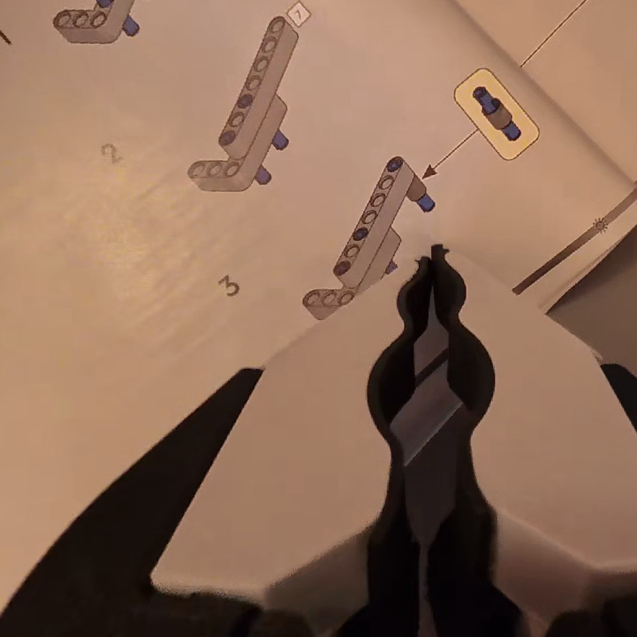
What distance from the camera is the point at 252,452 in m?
0.084

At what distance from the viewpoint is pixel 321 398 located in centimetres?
9.1

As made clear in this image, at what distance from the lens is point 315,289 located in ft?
0.496

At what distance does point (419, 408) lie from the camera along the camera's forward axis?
146 mm

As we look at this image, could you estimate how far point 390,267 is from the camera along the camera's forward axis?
0.492 ft

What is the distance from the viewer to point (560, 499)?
6.8 centimetres

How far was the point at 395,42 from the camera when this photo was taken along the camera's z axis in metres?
0.153
